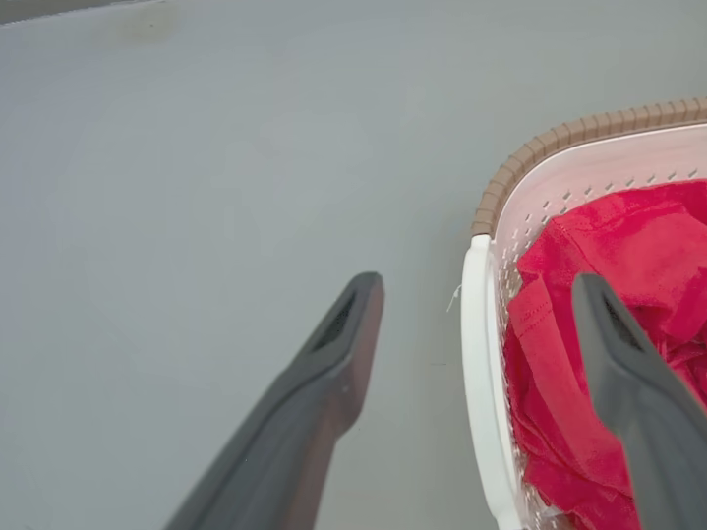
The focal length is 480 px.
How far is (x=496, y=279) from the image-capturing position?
0.204m

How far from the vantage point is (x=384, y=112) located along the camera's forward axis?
1.356 ft

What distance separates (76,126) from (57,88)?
0.057 m

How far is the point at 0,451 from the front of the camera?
0.381m

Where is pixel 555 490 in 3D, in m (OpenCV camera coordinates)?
(0.103, 0.118, 0.234)

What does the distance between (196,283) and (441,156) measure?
21.3 cm

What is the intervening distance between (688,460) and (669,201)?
0.235 m

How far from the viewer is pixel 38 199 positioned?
0.459 m

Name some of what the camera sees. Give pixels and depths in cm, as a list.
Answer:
- handle (477, 375): 17.2 cm

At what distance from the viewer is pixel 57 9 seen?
54.0 cm

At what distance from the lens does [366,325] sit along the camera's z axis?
0.095 meters

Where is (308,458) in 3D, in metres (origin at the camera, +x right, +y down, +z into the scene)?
(-0.006, 0.028, 0.073)

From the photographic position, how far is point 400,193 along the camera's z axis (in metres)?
0.381

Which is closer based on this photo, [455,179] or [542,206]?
[542,206]

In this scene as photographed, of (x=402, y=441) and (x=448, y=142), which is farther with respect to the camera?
(x=448, y=142)

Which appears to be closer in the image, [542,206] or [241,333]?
[542,206]

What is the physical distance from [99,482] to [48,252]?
0.188 metres

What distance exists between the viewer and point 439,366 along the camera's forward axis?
0.326 meters
